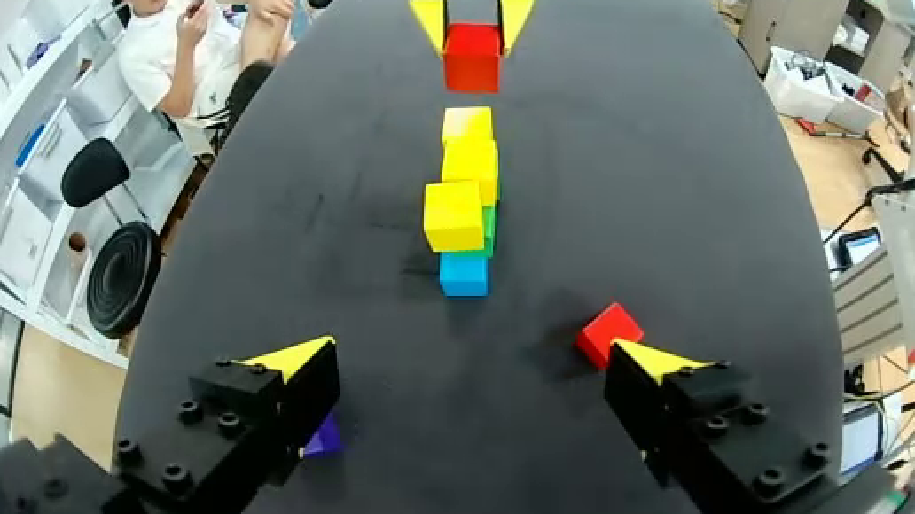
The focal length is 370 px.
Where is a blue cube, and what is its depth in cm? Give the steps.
Position in the image: (463, 272)
Edge pixels: (440, 273), (486, 273)
Size in the image = 486 - 440 = 46 px
True size ~ 3.1 cm
Distance from the camera = focal length * true size / size in the image = 370 * 3.1 / 46 = 24.9 cm
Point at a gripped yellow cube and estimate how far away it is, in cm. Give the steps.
Position in the image: (467, 121)
Edge pixels: (444, 125), (492, 125)
Size in the image = 492 - 444 = 48 px
True size ~ 3.1 cm
Distance from the camera = focal length * true size / size in the image = 370 * 3.1 / 48 = 23.9 cm
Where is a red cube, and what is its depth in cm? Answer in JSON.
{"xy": [472, 59], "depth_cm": 19.3}
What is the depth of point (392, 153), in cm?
35.2
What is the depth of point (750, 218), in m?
0.273
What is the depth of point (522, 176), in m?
0.322
